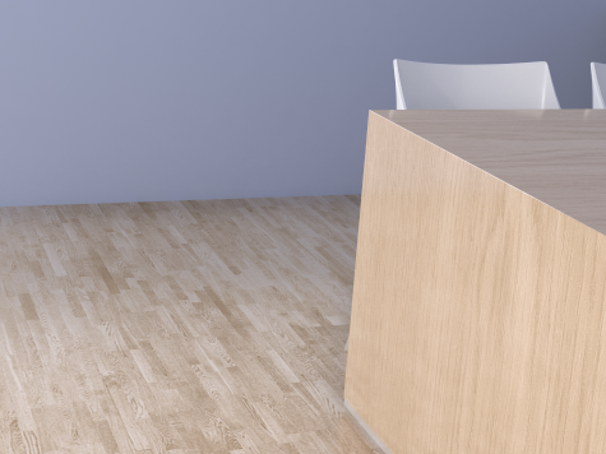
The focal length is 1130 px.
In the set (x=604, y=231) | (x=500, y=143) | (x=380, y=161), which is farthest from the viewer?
(x=380, y=161)

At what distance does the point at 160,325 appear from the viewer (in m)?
3.09

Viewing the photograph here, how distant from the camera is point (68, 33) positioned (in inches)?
154

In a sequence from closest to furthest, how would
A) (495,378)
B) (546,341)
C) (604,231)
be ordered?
1. (604,231)
2. (546,341)
3. (495,378)

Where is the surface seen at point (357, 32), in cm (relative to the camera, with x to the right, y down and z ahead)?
(21, -74, 428)

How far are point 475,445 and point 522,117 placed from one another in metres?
0.80

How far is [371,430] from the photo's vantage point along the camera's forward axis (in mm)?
2562

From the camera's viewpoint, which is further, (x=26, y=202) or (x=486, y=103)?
(x=26, y=202)

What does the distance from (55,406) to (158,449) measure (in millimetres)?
307

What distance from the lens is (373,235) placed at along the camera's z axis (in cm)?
251

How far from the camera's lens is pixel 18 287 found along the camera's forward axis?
329 cm

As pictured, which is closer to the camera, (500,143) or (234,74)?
(500,143)

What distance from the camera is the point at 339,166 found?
4429 millimetres

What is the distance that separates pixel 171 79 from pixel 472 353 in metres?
2.26

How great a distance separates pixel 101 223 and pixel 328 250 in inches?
31.1

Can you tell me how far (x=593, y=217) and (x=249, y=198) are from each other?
2.63 metres

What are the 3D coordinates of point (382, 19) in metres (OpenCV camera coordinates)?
(0.30, -0.79, 4.30)

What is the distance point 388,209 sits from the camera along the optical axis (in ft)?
7.96

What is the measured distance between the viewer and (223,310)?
3228 mm

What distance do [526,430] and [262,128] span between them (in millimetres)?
2487

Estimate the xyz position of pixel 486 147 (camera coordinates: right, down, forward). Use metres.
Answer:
(0.36, -0.16, 2.22)

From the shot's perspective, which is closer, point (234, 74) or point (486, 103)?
point (486, 103)

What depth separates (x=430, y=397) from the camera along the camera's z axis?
7.47 ft
